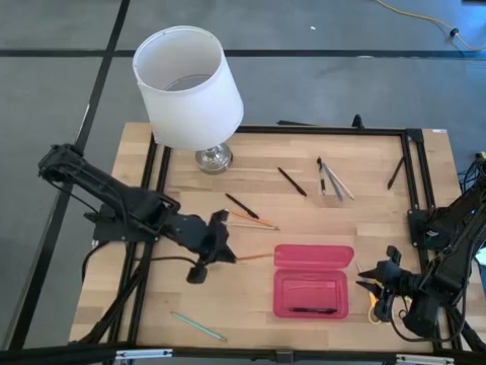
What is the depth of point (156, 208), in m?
0.67
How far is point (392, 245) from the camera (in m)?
0.83
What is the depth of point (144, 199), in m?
0.67
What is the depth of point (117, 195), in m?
0.67
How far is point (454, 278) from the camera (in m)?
0.66
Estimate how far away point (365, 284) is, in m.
0.83
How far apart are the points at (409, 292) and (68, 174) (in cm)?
78.8
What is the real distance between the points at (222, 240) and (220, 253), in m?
0.07
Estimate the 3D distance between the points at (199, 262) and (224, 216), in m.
0.12
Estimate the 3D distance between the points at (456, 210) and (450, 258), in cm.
21.9
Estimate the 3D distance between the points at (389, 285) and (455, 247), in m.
0.16
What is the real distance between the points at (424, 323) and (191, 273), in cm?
50.5
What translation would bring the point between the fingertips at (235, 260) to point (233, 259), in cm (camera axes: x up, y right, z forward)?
0.5, -0.3, -1.3
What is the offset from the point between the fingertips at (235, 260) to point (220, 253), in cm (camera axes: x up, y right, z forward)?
2.6, -2.8, -5.1
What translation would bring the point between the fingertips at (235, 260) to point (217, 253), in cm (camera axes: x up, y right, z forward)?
2.8, -3.4, -5.8
